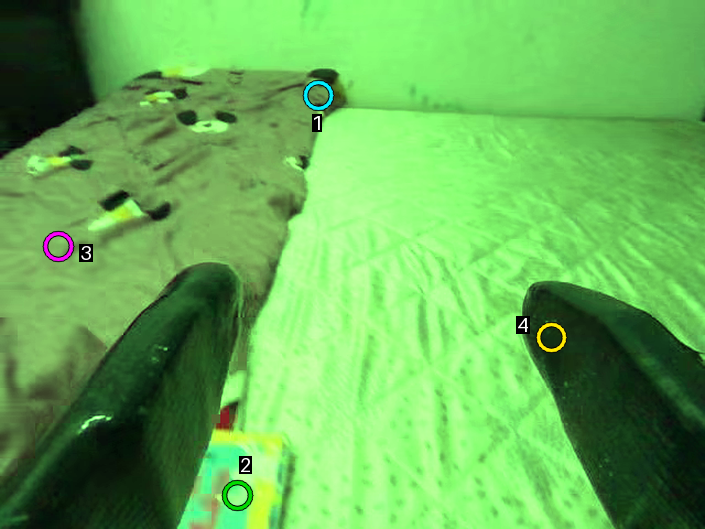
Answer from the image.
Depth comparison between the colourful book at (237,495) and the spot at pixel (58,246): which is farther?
That's the spot at pixel (58,246).

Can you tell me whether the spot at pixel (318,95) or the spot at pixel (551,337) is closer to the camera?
It looks like the spot at pixel (551,337) is nearer.

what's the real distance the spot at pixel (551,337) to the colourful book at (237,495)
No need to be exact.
Close to 29 centimetres.

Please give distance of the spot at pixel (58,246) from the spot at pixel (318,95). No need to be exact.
approx 79 centimetres

